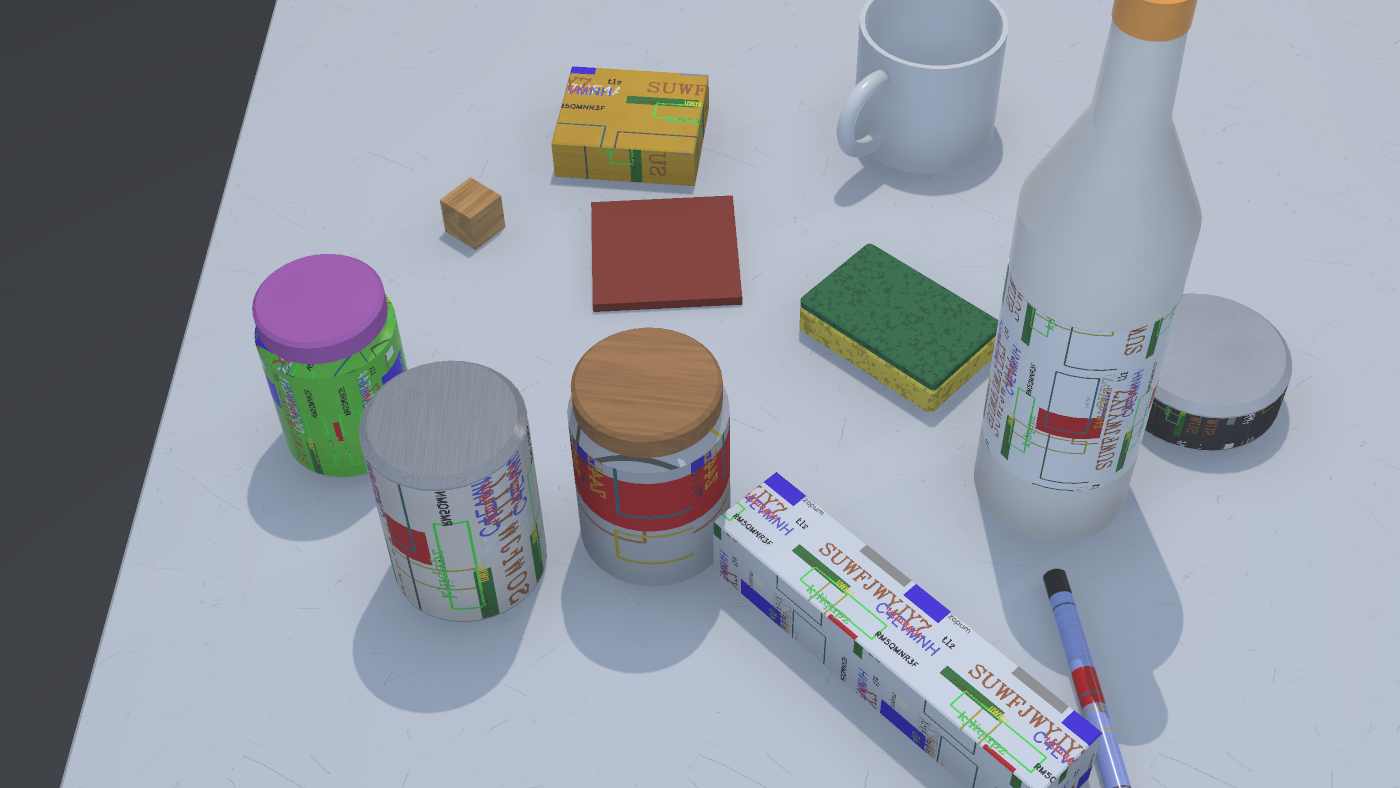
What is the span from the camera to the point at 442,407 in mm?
761

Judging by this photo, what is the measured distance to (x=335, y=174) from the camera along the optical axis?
1.03 meters

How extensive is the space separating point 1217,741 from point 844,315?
0.941 feet

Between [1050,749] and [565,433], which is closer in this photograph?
[1050,749]

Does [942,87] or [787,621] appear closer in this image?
[787,621]

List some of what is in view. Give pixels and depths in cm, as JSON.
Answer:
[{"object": "box", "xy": [631, 126], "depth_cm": 101.0}]

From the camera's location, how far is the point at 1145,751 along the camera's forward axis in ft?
2.52

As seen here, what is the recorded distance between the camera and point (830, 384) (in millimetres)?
912

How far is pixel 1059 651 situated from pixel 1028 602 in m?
0.03

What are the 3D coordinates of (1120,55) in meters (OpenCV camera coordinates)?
(0.160, -0.128, 0.655)

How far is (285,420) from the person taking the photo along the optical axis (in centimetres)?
85.1

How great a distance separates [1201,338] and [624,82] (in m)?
0.37

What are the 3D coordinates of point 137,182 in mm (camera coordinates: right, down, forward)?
(-726, -273, 2226)

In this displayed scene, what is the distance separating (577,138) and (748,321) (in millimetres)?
159

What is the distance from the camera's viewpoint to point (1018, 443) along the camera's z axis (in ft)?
2.63

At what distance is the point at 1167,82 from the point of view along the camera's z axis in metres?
0.66

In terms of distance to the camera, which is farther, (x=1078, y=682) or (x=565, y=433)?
(x=565, y=433)

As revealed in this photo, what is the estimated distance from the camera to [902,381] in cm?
89.5
